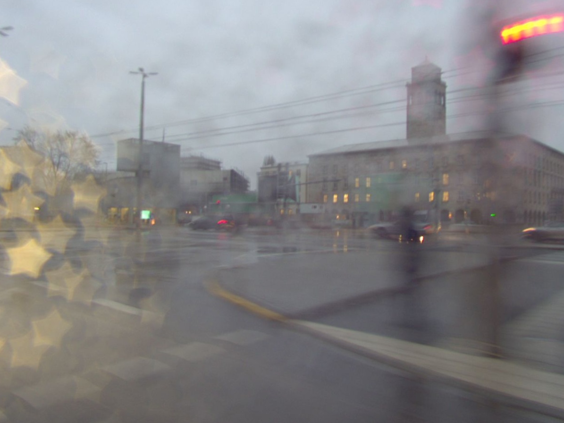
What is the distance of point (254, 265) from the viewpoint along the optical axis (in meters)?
12.0

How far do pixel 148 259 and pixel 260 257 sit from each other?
26235 millimetres

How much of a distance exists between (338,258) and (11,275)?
8142 mm

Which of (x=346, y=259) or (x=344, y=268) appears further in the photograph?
(x=346, y=259)

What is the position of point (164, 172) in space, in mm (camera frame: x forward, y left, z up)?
(78493, 19954, 6459)

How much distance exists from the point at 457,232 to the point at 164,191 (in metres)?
48.6

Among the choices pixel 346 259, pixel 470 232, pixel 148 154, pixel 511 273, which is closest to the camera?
pixel 511 273

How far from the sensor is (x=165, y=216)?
39.3 metres

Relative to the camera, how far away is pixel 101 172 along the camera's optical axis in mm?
45761

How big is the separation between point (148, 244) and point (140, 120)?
39.0ft

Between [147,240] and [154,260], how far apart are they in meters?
1.80

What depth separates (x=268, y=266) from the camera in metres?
11.5

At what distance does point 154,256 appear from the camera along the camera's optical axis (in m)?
39.1

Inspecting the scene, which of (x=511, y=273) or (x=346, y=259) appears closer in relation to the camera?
(x=511, y=273)

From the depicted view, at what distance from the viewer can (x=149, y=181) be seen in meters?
76.5

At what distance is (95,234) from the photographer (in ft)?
116

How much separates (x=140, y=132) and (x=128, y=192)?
3362 cm

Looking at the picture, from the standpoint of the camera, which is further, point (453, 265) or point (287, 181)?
point (287, 181)

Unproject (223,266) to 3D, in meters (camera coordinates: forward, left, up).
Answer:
(12.27, 1.53, -1.39)

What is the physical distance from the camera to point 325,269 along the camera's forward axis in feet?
35.1

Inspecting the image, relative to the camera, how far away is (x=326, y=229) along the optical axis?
6523cm

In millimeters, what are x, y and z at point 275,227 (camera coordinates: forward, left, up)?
(69680, 970, -2287)

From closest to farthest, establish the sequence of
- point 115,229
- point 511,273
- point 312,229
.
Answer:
point 511,273 → point 115,229 → point 312,229
